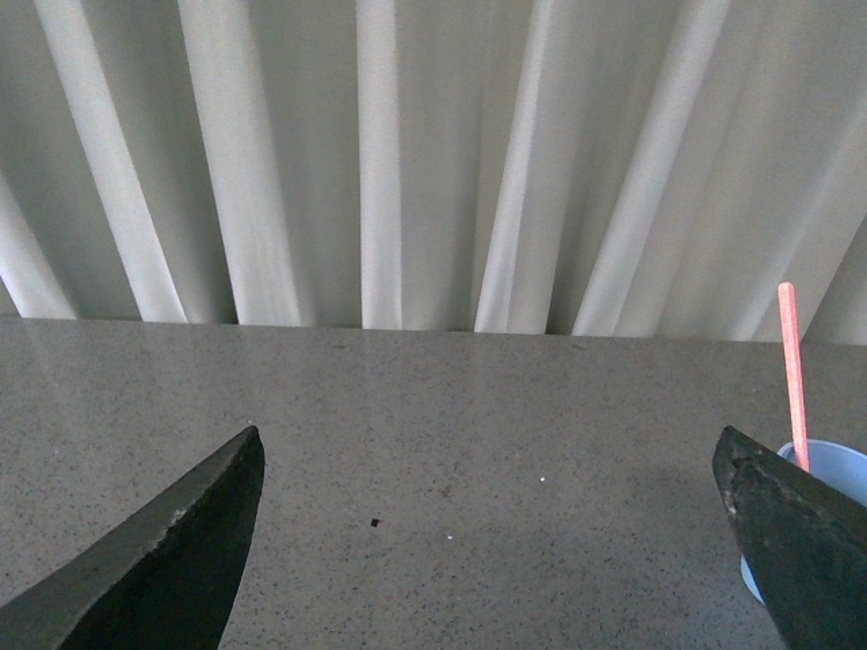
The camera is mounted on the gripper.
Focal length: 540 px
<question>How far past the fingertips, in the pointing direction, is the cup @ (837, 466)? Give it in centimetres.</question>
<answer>around 17.8 cm</answer>
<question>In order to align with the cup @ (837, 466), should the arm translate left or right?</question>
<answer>right</answer>
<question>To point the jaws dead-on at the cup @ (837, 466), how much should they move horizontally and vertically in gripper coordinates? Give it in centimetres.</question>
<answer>25.3 cm to the right, 17.8 cm down</answer>
